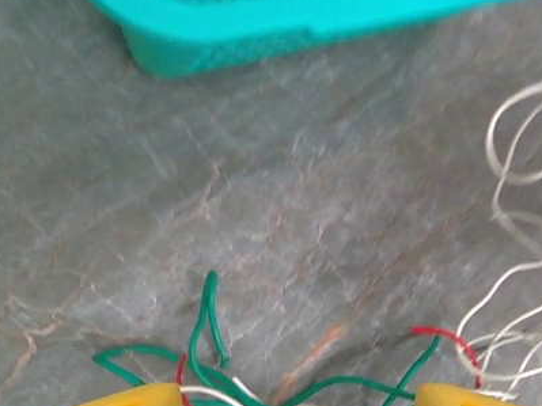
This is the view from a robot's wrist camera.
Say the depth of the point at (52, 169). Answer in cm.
22.9cm

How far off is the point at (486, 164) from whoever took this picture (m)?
0.308m

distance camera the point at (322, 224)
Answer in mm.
264mm

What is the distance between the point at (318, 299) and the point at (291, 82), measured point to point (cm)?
11.2cm

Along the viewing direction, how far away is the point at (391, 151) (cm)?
28.8cm

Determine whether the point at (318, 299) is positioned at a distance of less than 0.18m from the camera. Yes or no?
no

